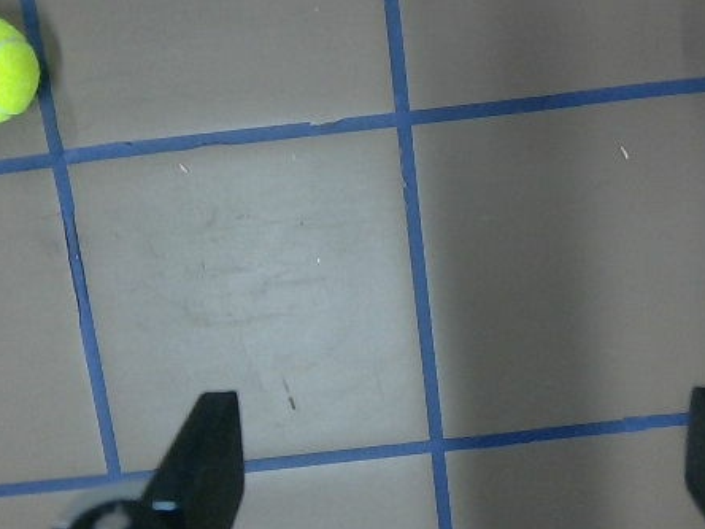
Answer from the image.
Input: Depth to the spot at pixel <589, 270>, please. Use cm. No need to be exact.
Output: Around 51 cm.
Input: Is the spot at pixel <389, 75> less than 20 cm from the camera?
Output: No.
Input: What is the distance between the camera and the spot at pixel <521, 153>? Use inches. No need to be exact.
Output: Around 20 in.
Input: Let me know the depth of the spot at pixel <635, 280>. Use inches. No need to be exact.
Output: Around 20 in.
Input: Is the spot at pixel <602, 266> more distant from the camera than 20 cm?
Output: Yes.
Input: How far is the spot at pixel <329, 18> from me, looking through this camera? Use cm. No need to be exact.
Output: Around 49 cm.
